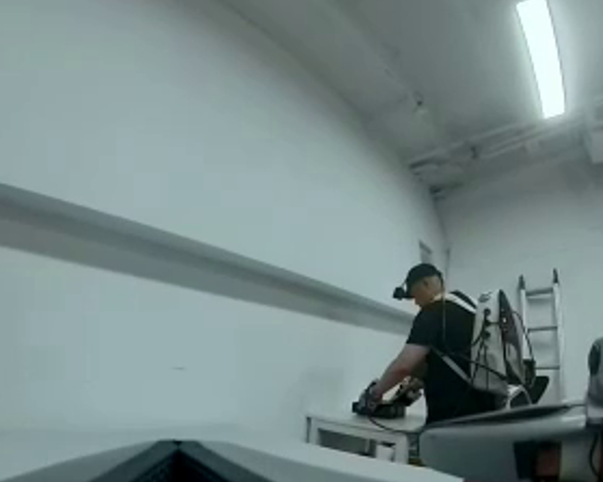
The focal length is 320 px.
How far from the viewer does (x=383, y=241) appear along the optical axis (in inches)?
90.14

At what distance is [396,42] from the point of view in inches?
83.63

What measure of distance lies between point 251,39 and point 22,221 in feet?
5.087

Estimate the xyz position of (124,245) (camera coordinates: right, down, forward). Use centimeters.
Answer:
(-58.6, 0.5, 98.6)

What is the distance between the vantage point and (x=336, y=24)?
6.127 feet

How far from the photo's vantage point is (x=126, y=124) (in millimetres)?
972

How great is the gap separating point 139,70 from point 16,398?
4.033 ft

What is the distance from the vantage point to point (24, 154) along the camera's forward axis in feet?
2.221

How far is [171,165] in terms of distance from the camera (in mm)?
1083

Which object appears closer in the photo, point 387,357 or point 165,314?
point 165,314

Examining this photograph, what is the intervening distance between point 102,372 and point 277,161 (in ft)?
3.925

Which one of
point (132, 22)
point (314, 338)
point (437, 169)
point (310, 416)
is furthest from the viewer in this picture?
point (437, 169)

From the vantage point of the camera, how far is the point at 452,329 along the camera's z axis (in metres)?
1.393

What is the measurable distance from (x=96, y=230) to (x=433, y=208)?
3186mm

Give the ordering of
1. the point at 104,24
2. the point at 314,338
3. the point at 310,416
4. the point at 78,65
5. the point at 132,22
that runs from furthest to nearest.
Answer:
the point at 314,338 → the point at 310,416 → the point at 132,22 → the point at 104,24 → the point at 78,65

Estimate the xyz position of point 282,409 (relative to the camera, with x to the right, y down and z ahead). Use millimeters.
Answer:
(-50, 767, 1414)

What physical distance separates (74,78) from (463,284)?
3395mm

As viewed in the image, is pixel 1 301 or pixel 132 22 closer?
pixel 1 301

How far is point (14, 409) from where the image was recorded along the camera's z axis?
57.8 cm

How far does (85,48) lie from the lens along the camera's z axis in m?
0.908

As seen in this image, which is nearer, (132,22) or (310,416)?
(132,22)

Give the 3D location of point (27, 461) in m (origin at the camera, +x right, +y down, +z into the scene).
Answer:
(-0.531, 0.471, 0.417)

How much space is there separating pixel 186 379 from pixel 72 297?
20.33 inches
